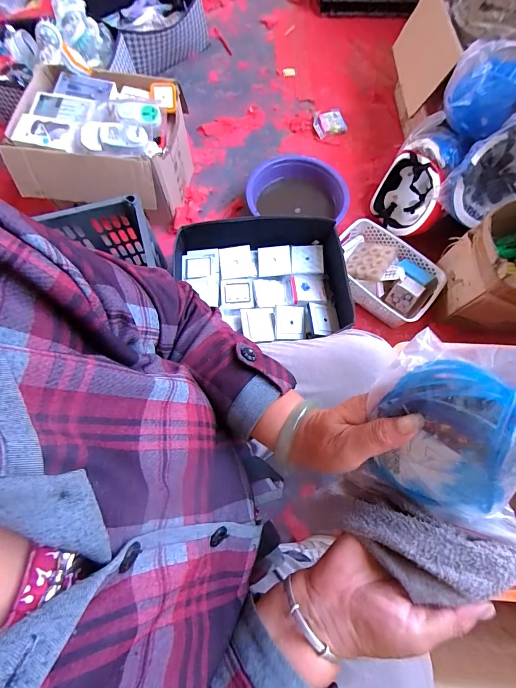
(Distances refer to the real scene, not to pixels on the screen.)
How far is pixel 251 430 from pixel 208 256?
0.678 m

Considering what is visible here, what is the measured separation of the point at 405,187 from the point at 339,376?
866 mm

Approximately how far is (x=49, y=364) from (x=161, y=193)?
0.876 meters

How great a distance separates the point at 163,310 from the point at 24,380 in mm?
154

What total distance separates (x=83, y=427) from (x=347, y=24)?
6.064 ft

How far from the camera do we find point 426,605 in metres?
0.237

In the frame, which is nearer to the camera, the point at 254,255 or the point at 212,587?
the point at 212,587

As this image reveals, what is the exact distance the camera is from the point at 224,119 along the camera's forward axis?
46.79 inches

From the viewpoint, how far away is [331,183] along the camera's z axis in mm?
1013

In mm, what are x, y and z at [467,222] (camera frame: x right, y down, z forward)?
(547, -316, 881)

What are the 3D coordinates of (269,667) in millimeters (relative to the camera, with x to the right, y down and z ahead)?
(8, 232, 240)

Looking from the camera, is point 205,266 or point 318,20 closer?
point 205,266

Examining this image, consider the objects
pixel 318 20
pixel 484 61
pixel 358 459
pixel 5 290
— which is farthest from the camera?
pixel 318 20

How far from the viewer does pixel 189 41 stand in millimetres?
1285

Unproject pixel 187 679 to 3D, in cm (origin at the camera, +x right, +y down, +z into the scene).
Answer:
(-4.7, 22.3, 22.2)

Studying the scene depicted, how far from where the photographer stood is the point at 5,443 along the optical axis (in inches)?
5.62

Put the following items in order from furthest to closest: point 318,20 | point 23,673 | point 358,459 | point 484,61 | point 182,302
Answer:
point 318,20 > point 484,61 > point 182,302 > point 358,459 > point 23,673

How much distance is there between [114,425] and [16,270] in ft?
0.363

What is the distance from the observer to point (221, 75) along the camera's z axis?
139.1 cm

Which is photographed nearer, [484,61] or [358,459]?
[358,459]

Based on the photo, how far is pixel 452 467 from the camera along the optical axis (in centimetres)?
23.9

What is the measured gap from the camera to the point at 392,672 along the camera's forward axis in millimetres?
324

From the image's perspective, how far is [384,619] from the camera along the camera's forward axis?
9.22 inches
